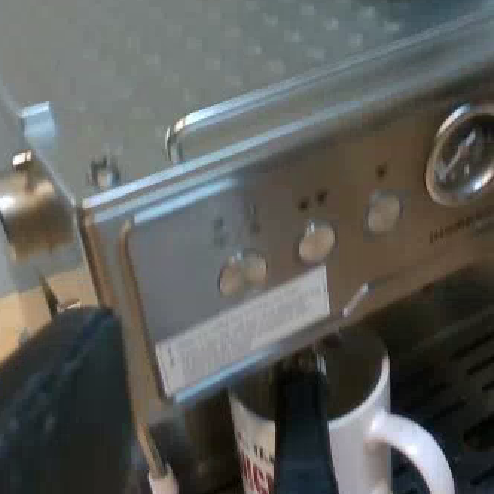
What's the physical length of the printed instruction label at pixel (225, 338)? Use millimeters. Around 68 mm
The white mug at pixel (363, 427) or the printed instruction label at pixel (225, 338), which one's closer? The printed instruction label
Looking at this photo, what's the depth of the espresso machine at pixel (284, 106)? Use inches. Around 12.2 in
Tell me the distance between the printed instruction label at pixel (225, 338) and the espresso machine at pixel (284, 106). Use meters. Around 0.087 m
